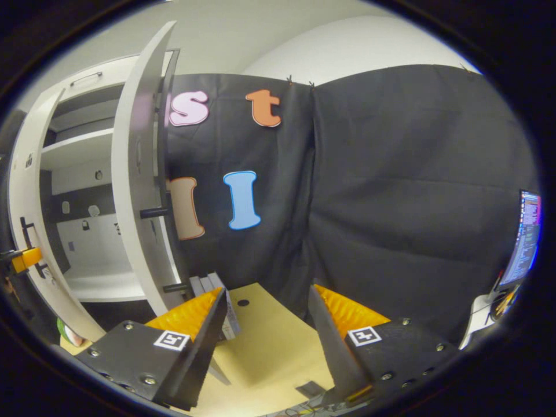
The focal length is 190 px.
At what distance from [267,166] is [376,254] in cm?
73.8

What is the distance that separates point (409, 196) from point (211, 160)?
2.917ft

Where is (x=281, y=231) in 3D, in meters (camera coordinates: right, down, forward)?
(0.022, 0.151, 1.042)

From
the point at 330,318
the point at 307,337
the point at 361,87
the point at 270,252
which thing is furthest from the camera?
the point at 270,252

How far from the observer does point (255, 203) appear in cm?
95.7

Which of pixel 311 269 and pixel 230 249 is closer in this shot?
pixel 230 249

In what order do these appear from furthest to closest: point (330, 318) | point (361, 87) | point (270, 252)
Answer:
1. point (270, 252)
2. point (361, 87)
3. point (330, 318)

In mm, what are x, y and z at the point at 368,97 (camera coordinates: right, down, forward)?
(453, -618, 673)

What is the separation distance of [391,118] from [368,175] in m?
0.329

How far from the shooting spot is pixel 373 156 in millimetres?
726

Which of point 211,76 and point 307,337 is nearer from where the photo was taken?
point 307,337

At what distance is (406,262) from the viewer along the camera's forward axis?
2.064 feet

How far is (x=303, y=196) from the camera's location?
105.3 centimetres

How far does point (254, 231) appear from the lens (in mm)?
985

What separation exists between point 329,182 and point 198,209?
27.11 inches

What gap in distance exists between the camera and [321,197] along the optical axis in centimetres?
100.2

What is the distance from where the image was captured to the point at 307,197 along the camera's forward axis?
3.495 feet

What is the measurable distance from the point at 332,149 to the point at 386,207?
1.467 ft

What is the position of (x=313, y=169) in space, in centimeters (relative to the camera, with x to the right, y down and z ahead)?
(20.7, -25.5, 103.3)

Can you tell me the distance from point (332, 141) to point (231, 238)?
0.797 m

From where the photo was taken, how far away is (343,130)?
83.9 centimetres

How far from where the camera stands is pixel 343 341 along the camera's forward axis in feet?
0.207
